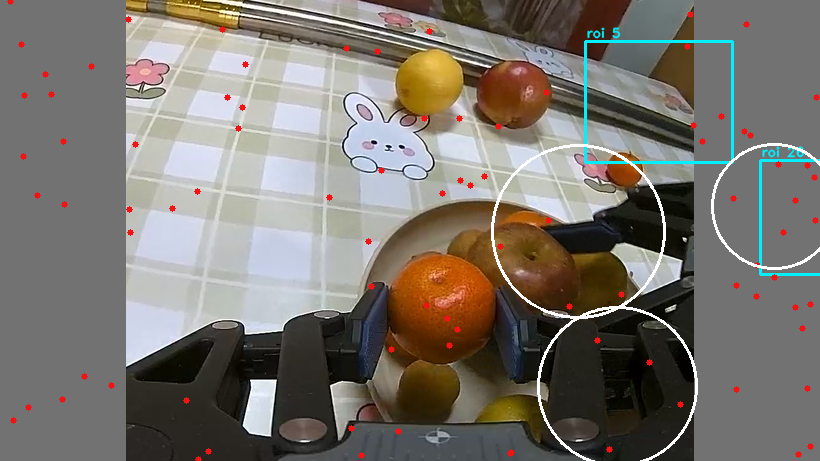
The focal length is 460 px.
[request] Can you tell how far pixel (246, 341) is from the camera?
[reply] Roughly 9.9cm from the viewpoint.
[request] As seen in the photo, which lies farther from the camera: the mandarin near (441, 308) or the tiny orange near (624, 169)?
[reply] The tiny orange is further away.
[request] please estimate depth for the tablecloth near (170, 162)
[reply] Roughly 27.1cm from the viewpoint.
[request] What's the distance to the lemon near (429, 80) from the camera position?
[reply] 35.2cm or so.
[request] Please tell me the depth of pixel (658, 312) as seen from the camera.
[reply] The depth is 16.0cm.
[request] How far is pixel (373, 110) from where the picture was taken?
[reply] That's 37.1cm.
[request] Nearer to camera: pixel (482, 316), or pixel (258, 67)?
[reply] Closer: pixel (482, 316)
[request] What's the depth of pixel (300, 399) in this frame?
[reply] I'd estimate 7.4cm.
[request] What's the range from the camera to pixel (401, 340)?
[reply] Pixel (401, 340) sits about 14.5cm away.
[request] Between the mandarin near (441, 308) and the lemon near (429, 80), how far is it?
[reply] About 25.7cm.
